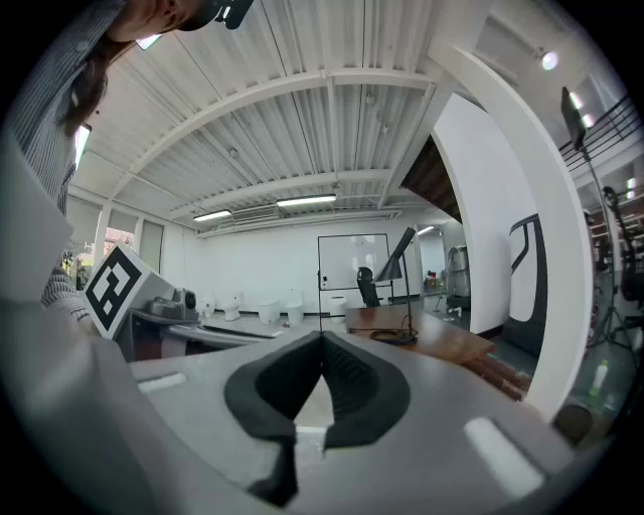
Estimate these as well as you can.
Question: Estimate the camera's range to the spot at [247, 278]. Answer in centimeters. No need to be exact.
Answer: 418 centimeters

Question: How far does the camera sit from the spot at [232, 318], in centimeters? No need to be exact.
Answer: 359 centimeters

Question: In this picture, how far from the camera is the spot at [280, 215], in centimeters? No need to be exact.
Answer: 405 centimeters

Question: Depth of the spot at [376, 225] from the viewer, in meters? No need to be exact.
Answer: 4.02 meters

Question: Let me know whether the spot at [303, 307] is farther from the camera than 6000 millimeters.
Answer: Nope

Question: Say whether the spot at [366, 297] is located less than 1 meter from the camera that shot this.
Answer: Nope

